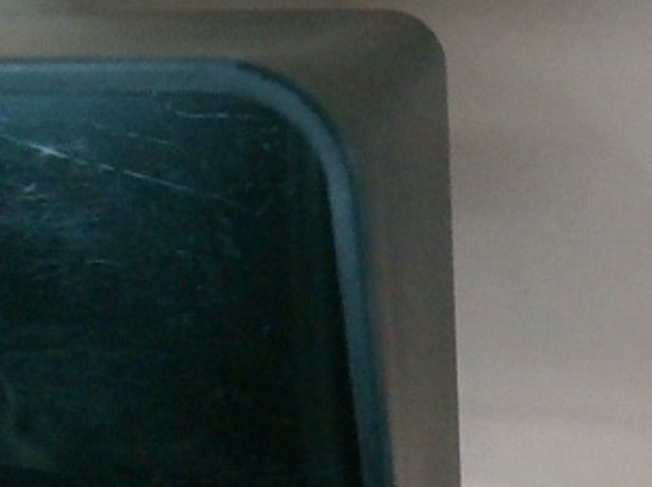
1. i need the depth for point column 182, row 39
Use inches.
5.4 inches, roughly.
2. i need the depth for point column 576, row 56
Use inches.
10.6 inches, roughly.
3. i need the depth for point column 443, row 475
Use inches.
6.7 inches, roughly.
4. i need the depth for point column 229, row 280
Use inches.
8.6 inches, roughly.
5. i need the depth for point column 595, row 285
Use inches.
12.2 inches, roughly.
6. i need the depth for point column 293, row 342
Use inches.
8.7 inches, roughly.
